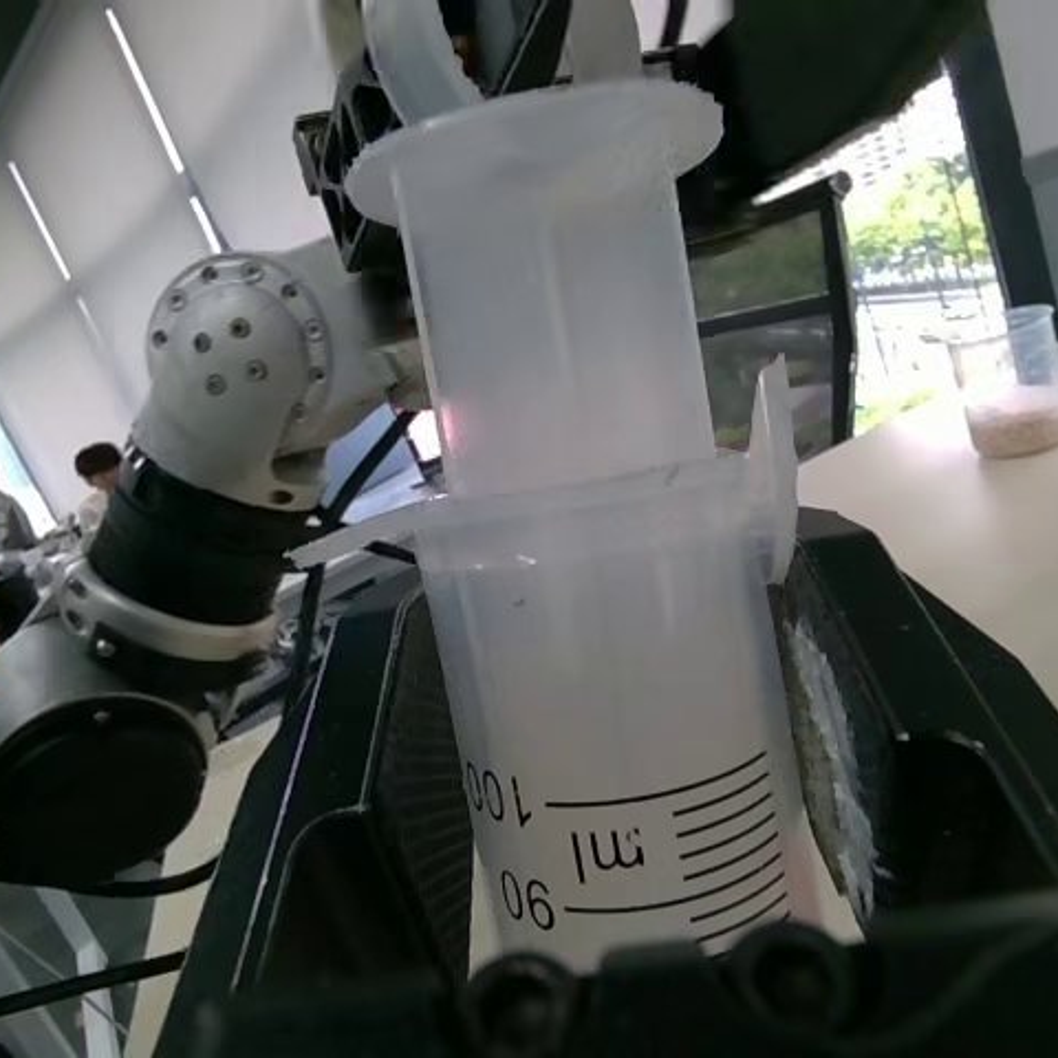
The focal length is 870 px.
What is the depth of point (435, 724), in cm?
8.0
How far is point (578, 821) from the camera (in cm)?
7.8
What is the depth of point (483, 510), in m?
0.078
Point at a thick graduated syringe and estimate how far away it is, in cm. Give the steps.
Location: (594, 585)
Edges: (416, 549), (748, 504)
Size in pixels = √((748 − 416)² + (549 − 504)²) = 335 px
True size ≈ 3.1 cm
Distance from the camera = focal length × true size / size in pixels = 870 × 3.1 / 335 = 8.1 cm
